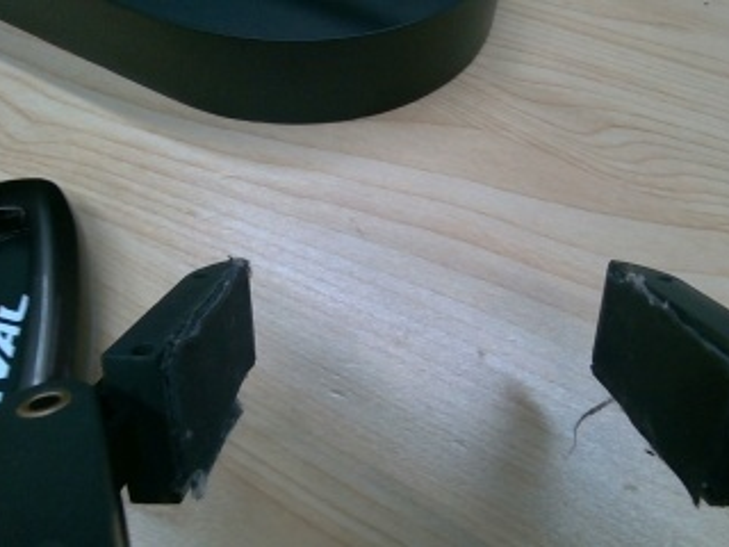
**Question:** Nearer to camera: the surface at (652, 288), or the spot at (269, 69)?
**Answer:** The surface at (652, 288), I think.

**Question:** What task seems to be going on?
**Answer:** Unclear; the gripper isn't holding anything

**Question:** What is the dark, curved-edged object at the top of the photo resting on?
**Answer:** A light wood-grain surface

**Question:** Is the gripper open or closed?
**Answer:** Open

